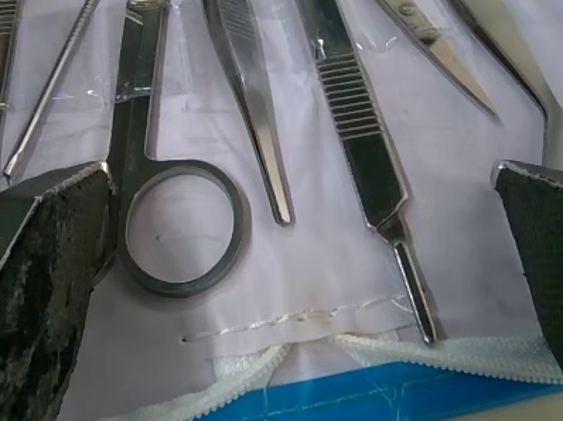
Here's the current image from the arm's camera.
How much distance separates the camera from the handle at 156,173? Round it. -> 11cm
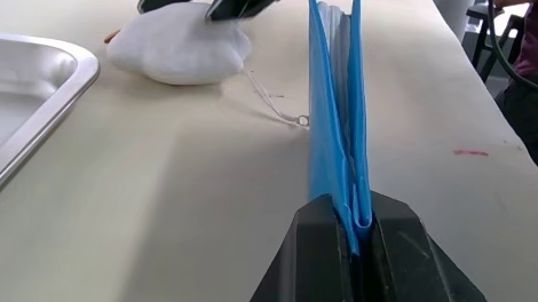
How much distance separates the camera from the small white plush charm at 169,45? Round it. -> 27cm
